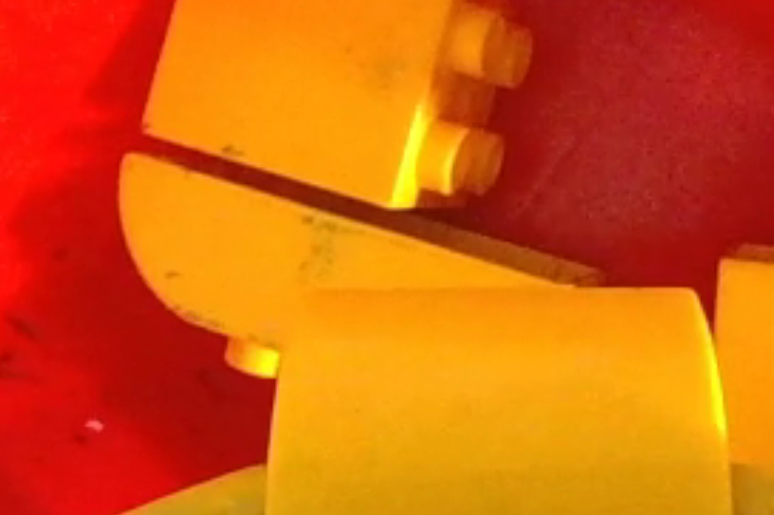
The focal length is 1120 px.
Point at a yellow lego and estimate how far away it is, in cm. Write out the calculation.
Position in the image: (331, 64)
Endpoints: (172, 21), (491, 107)
Span in pixels = sqrt((491 - 172)^2 + (107 - 21)^2) = 330 px
Physical span ≈ 4.4 cm
Depth = focal length * physical span / span in pixels = 1120 * 4.4 / 330 = 14.9 cm
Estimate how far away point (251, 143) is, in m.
0.145
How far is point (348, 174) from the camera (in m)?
0.142
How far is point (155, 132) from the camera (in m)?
0.150
